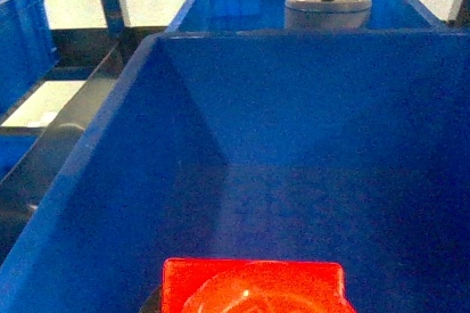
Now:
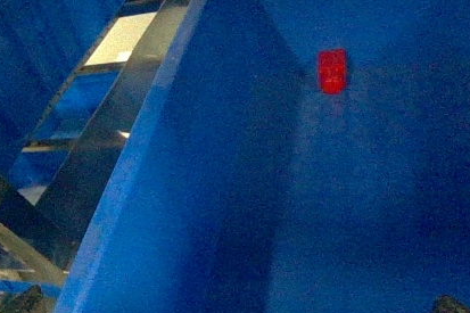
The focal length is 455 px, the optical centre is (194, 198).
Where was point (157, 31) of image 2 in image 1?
[84, 100]
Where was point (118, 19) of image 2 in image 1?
[45, 83]
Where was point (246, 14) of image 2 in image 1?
[173, 101]
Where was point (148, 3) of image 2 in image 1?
[77, 71]
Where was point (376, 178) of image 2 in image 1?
hidden
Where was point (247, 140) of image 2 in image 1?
[164, 231]
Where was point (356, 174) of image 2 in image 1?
hidden
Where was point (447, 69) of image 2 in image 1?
[364, 177]
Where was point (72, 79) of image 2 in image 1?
out of view
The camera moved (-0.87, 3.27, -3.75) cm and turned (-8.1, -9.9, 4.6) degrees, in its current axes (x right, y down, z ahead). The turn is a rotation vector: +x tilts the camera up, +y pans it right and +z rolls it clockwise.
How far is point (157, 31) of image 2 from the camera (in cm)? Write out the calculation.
Same point in image 1: (84, 100)
Lens distortion: small
Corrected for the turn = (84, 100) rotated by (8.1, 9.9, -4.6) degrees = (152, 40)
Disparity in y = 40 − 31 = 9 px, too small to triangulate
Estimated depth ≈ 78.5 cm
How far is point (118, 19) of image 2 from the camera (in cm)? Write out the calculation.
Same point in image 1: (45, 83)
Lens distortion: small
Corrected for the turn = (45, 83) rotated by (8.1, 9.9, -4.6) degrees = (112, 28)
Disparity in y = 28 − 19 = 9 px, too small to triangulate
Estimated depth ≈ 98.5 cm
